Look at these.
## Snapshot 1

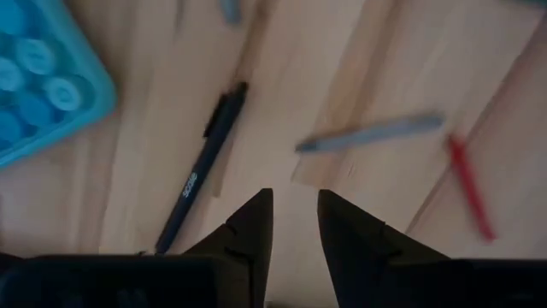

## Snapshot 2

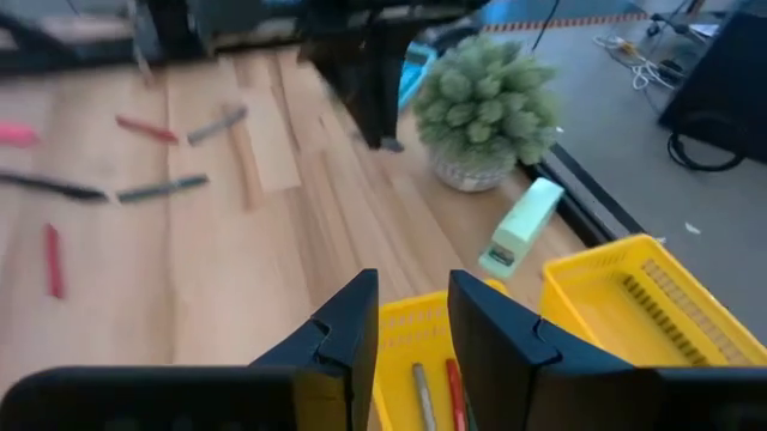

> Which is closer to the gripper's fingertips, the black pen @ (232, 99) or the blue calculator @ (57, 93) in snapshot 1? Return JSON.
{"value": "black pen"}
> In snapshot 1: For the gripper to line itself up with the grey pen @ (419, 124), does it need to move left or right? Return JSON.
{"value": "right"}
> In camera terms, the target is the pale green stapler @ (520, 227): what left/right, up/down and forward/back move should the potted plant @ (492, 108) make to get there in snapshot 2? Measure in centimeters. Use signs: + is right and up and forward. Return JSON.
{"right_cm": 2.4, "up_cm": -10.3, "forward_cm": -0.2}
